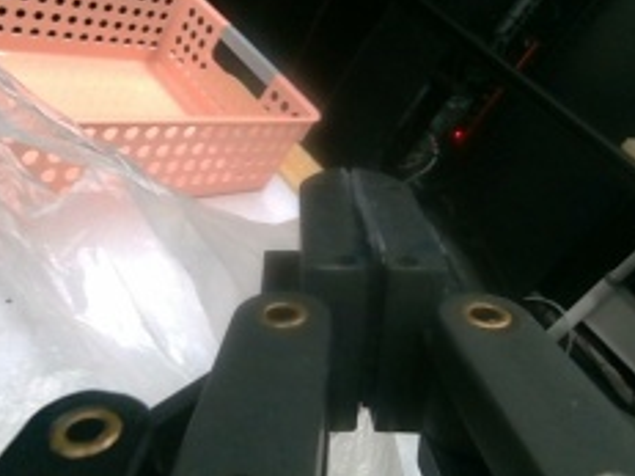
Find the basket and give the pixel. Answer in JSON.
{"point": [133, 81]}

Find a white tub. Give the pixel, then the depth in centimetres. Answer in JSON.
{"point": null, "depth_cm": null}

